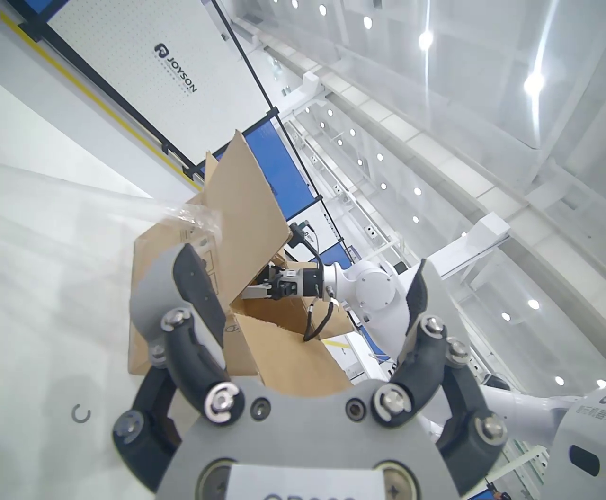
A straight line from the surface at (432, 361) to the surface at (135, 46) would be 2.54 m long.
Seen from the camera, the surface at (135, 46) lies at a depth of 1.55 m.
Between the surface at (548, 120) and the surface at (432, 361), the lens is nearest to the surface at (432, 361).
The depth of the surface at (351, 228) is 6.79 m.
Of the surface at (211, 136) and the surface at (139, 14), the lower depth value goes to the surface at (139, 14).
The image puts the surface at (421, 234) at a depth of 6.24 m.
